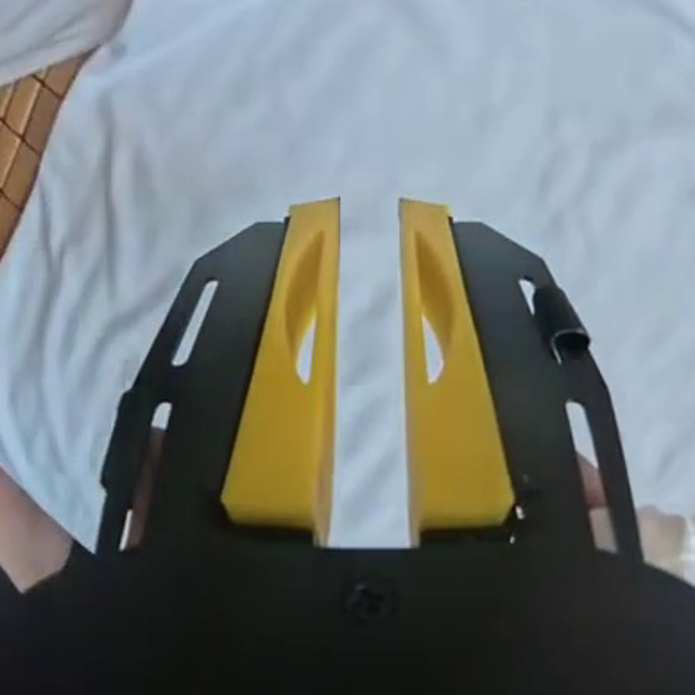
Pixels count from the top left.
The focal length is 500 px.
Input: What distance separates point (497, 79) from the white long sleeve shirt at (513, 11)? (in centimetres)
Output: 3 centimetres
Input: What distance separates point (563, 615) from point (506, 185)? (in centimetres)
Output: 18 centimetres
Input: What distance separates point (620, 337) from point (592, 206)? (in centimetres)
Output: 6 centimetres
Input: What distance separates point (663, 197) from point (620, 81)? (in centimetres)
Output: 5 centimetres
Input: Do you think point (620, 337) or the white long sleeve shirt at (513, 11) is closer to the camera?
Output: the white long sleeve shirt at (513, 11)
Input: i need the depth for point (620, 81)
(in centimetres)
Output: 17 centimetres
